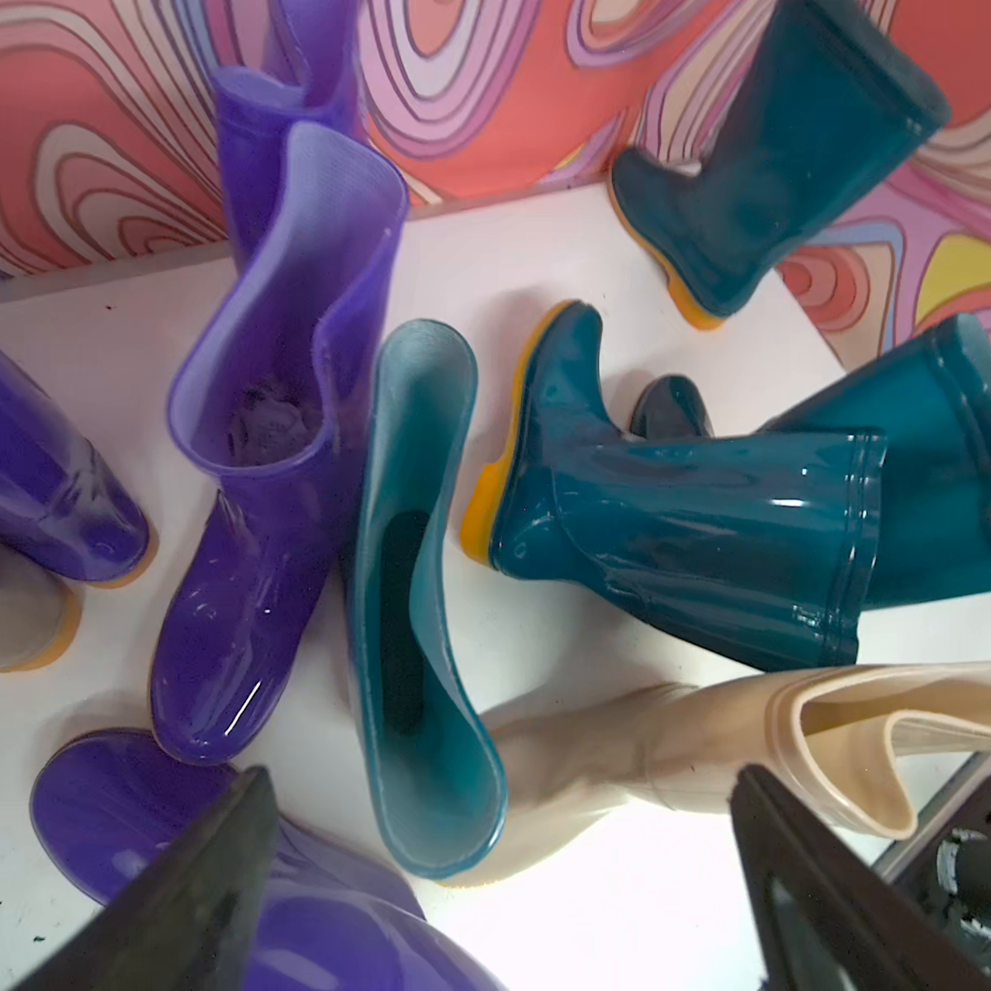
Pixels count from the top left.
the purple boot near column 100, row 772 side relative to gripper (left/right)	Left.
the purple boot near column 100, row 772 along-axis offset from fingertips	155 mm.
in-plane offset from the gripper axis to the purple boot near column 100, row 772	Left by 233 mm, down by 195 mm.
